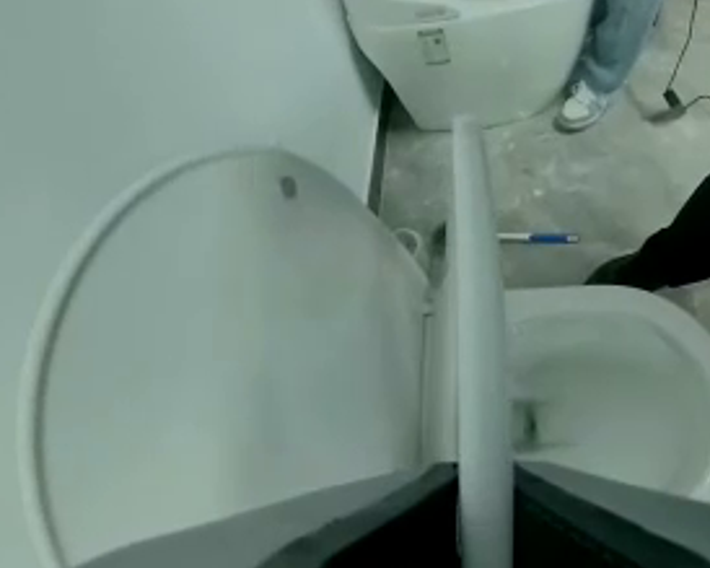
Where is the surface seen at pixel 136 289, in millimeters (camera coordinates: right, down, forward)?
(-103, 3, 182)

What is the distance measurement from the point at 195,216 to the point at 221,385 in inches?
3.54

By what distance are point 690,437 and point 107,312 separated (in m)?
0.630

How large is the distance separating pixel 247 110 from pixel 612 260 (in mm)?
816

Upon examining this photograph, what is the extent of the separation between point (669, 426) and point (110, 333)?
25.15 inches

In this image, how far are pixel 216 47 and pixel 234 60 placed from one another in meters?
0.041

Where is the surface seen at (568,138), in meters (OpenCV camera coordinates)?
(0.584, -0.418, 0.943)

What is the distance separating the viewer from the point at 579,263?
82.6 cm

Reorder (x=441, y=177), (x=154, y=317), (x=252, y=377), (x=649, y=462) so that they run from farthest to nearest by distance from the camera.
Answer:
(x=441, y=177) > (x=649, y=462) > (x=252, y=377) > (x=154, y=317)

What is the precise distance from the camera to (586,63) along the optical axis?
0.874 meters

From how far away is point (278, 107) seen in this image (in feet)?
2.162

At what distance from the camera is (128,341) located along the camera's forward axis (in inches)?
7.08

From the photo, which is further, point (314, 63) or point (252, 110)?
point (314, 63)

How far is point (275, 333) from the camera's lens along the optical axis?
25.6 cm

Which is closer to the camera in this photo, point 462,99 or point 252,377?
point 252,377

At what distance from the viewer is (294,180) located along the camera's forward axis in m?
0.273

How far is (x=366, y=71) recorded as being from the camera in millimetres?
1024

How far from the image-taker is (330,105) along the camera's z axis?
837mm

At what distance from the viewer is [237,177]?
23.0 centimetres

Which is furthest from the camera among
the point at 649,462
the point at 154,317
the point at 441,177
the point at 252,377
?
the point at 441,177

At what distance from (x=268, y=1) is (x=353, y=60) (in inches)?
15.23

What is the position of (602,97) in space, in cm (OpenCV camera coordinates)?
(68.1, -54.8, 89.7)

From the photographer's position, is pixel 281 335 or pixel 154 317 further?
pixel 281 335
